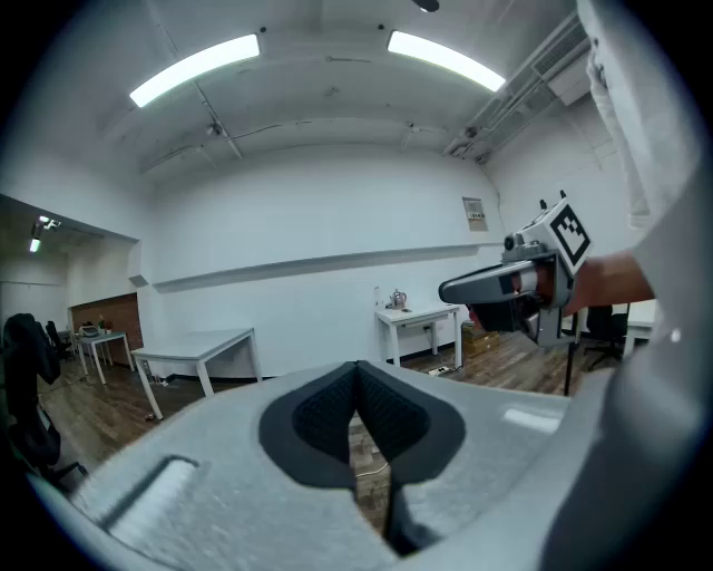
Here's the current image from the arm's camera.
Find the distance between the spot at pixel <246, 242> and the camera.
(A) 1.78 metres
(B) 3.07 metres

A

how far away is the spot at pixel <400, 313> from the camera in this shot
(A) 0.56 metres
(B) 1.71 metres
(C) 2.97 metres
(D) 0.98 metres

B

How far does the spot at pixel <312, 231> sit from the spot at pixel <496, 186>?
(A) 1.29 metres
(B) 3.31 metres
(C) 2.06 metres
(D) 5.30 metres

B

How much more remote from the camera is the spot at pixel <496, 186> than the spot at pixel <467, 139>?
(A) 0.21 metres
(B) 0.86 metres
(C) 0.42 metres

C

